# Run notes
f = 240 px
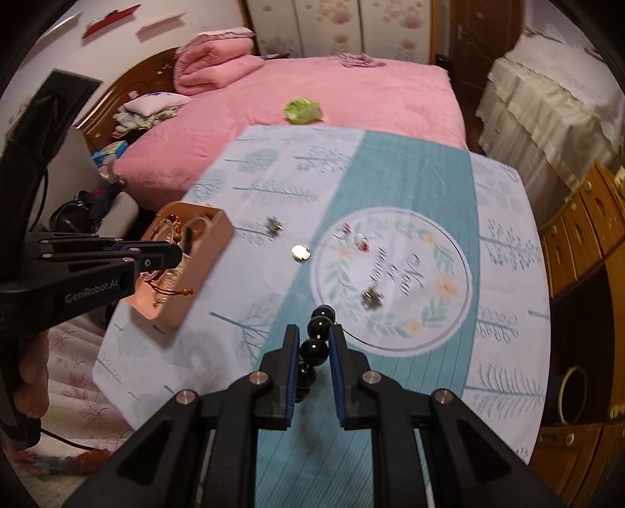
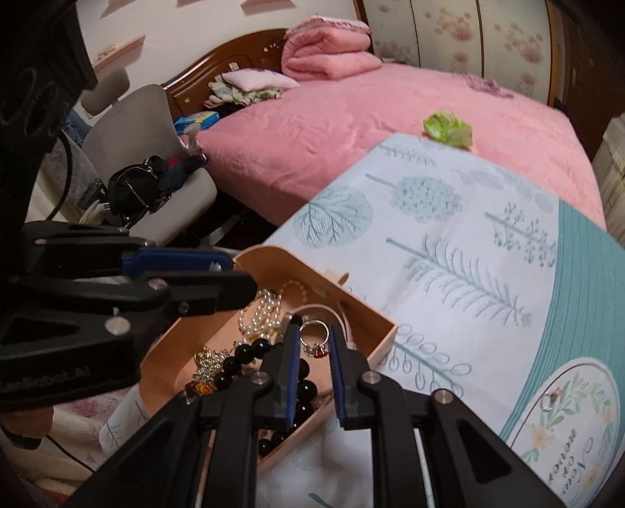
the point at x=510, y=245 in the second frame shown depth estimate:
7.3 in.
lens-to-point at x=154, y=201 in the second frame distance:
32.1 in.
